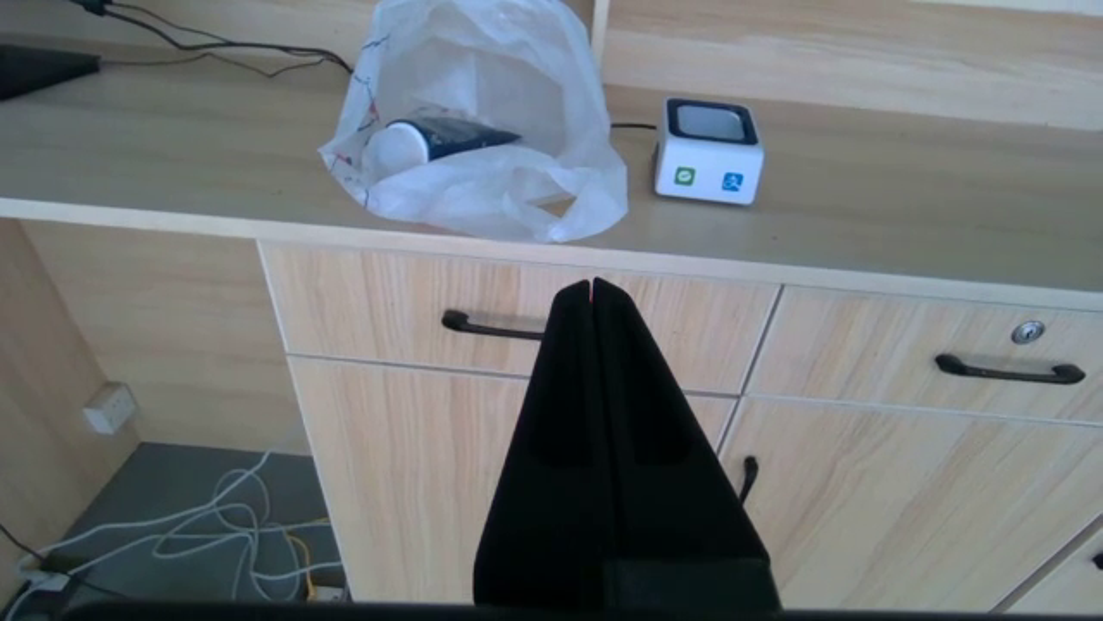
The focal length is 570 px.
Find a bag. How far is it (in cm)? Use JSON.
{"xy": [485, 61], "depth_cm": 64.9}
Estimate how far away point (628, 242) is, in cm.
47.9
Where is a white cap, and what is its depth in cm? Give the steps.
Pixel: (397, 152)
Edges: (364, 160), (423, 138)
Span in pixels = √((423 − 364)² + (160 − 138)²) = 63 px
Actual span ≈ 5.7 cm
Depth = focal length × actual span ÷ span in pixels = 570 × 5.7 ÷ 63 = 51.6 cm
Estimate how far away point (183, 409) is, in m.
1.332
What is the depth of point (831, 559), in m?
0.728
